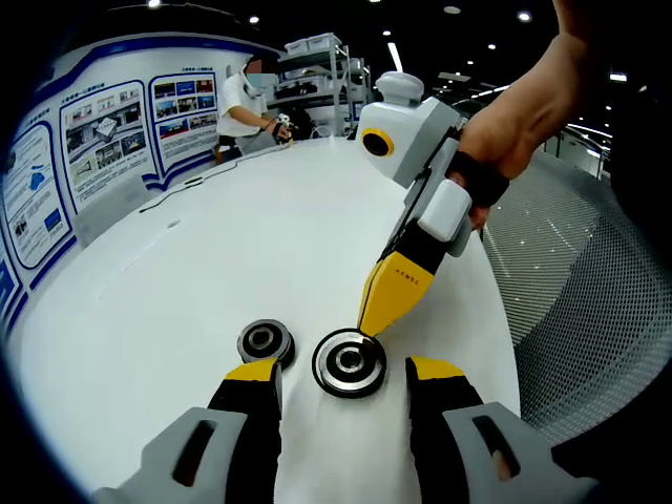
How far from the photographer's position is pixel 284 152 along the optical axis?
1048mm

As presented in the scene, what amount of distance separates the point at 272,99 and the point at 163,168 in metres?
1.48

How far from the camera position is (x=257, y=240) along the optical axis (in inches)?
11.96

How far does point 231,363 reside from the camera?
0.15 m

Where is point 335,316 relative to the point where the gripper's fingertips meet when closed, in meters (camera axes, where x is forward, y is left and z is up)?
(0.072, 0.008, 0.008)

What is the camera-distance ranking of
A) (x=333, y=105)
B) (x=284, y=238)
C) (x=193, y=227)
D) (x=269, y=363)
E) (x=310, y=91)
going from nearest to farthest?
(x=269, y=363), (x=284, y=238), (x=193, y=227), (x=310, y=91), (x=333, y=105)

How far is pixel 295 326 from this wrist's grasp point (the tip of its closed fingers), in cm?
7.8

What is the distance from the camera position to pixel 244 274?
0.24m

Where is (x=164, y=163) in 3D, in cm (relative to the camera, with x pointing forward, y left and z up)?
(155.2, 175.6, 93.9)

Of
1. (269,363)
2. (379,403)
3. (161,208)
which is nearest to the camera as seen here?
(269,363)

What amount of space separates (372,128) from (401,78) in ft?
0.16

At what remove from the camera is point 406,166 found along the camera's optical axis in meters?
0.16

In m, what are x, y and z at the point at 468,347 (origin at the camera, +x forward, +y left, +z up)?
(0.147, -0.103, -0.072)

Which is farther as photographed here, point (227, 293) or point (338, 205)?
point (338, 205)

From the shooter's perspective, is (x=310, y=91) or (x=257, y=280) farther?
(x=310, y=91)

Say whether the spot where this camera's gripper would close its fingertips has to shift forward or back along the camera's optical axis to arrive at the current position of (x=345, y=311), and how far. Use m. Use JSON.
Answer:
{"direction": "forward", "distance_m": 0.076}

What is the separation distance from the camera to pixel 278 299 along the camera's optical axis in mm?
207

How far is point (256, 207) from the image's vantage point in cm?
41.4

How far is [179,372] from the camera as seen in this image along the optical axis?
135 mm

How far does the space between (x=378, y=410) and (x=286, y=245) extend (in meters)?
0.23

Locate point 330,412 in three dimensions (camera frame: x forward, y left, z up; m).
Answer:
(0.119, 0.007, -0.100)

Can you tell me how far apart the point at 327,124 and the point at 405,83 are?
251.9cm

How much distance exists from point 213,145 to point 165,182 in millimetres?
768

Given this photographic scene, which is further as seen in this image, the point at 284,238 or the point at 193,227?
the point at 193,227

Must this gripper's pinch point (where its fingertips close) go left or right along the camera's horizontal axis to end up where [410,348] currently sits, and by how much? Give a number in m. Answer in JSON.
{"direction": "right", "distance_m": 0.050}

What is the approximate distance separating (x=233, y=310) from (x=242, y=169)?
2.599 feet

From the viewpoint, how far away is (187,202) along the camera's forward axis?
541 millimetres
